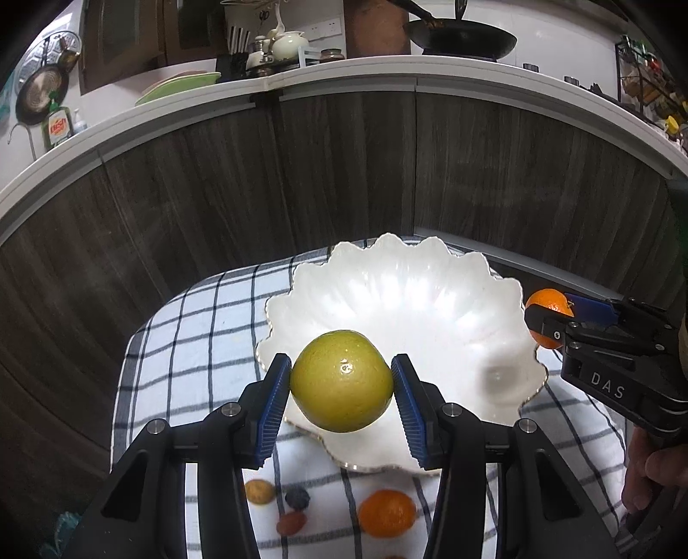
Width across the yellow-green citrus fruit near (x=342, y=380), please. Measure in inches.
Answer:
1.6 in
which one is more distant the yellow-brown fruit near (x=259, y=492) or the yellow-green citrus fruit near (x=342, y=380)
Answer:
the yellow-brown fruit
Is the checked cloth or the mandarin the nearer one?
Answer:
the mandarin
